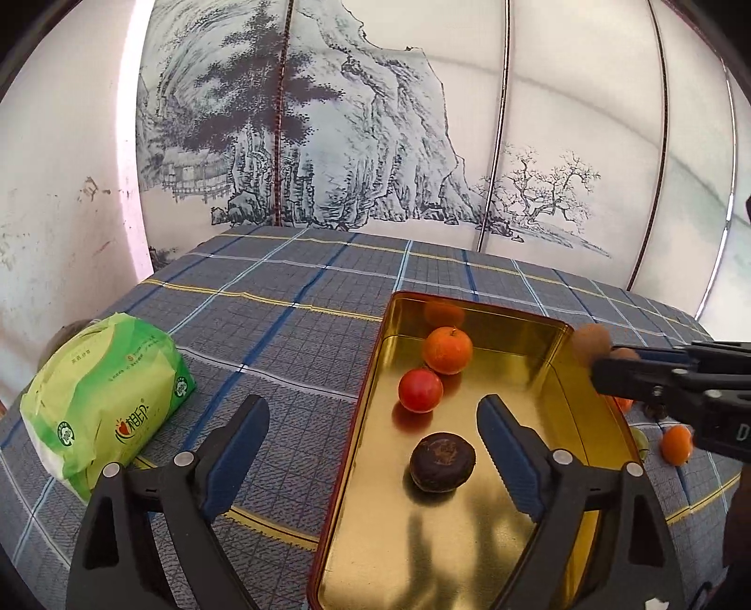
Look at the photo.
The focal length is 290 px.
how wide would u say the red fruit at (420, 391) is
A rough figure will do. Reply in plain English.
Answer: roughly 31 mm
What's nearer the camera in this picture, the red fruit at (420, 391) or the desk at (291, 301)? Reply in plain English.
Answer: the red fruit
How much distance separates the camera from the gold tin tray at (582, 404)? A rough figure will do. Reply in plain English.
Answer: It's roughly 183 mm from the lens.
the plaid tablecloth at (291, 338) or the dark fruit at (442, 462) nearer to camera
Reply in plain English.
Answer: I'd say the dark fruit.
